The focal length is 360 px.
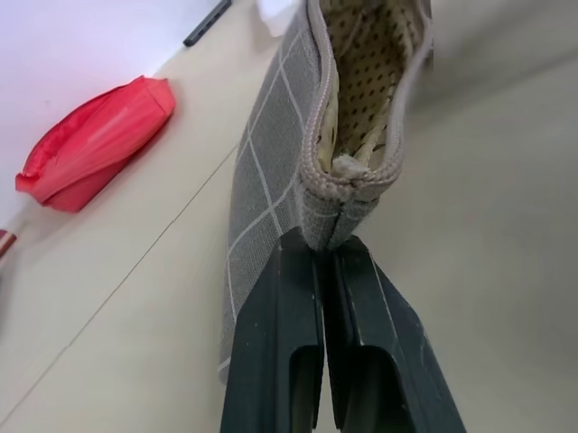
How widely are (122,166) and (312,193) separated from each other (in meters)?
0.444

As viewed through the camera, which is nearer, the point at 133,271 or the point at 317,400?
the point at 317,400

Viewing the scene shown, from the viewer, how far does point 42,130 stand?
545 mm

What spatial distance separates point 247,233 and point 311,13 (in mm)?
87

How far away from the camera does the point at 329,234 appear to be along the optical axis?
72mm

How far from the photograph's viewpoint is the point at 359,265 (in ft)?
0.234

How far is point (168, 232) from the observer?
29.0 centimetres

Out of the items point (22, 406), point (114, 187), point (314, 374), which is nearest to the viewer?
point (314, 374)

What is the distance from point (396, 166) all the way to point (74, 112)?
0.570 meters

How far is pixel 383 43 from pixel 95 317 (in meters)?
0.268

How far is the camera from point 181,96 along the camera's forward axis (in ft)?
1.629

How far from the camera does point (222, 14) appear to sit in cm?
65.0

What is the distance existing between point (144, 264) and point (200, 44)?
47.0 centimetres

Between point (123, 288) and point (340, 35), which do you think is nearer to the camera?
point (340, 35)

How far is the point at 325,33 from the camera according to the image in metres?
0.104

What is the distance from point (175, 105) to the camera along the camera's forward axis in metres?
0.480

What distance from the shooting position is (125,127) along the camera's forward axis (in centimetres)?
42.6

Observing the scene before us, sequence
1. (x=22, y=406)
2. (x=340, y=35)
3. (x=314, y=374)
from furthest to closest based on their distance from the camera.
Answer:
(x=22, y=406) → (x=340, y=35) → (x=314, y=374)

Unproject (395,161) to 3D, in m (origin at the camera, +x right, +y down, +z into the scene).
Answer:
(0.020, -0.011, 0.066)

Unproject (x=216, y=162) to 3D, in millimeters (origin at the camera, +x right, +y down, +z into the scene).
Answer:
(-64, -50, 320)

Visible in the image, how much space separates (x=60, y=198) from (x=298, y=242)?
45.0 centimetres

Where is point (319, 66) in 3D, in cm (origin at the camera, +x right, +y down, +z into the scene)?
(0.9, -4.3, 9.9)

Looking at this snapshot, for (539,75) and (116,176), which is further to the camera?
(116,176)
